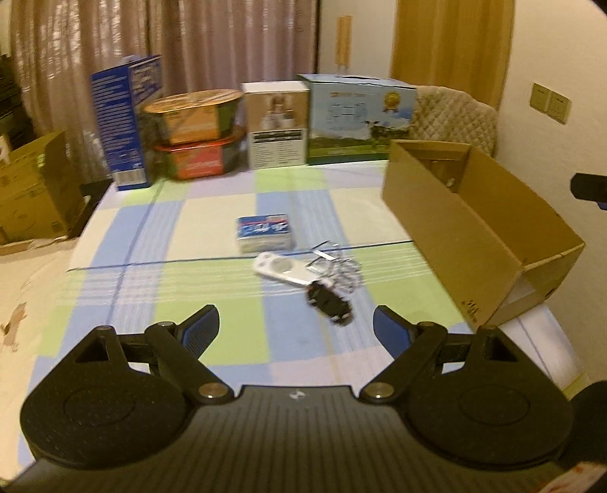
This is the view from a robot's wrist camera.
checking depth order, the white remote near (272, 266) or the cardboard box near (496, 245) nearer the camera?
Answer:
The cardboard box.
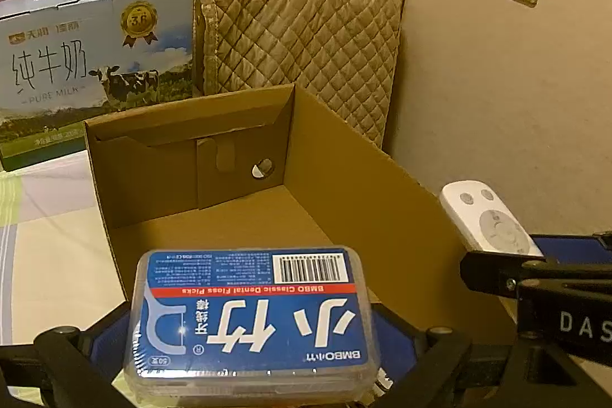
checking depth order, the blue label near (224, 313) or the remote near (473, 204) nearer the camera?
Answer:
The blue label.
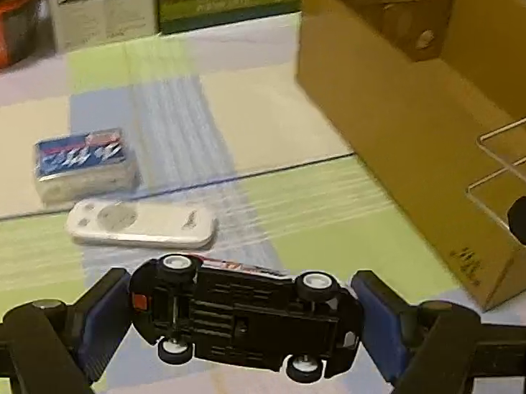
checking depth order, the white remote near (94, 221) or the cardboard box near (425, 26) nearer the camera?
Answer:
The white remote.
